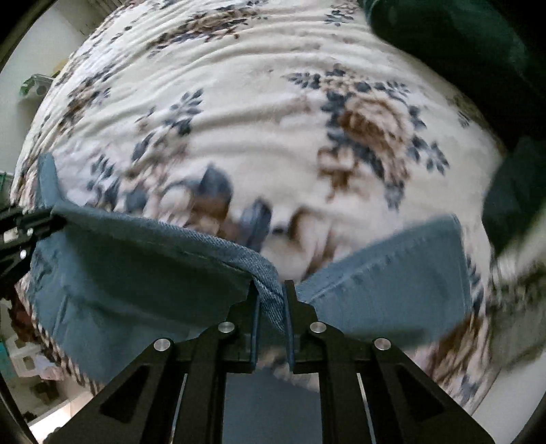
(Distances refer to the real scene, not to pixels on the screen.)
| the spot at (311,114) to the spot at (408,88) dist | 18.2 centimetres |
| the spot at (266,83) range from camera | 23.1 centimetres |
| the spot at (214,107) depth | 23.3 centimetres |
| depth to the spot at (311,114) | 22.3 centimetres |
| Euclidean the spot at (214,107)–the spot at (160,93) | 11.7 centimetres |
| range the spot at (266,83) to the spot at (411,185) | 22.7 centimetres |
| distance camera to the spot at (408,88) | 21.5 centimetres |
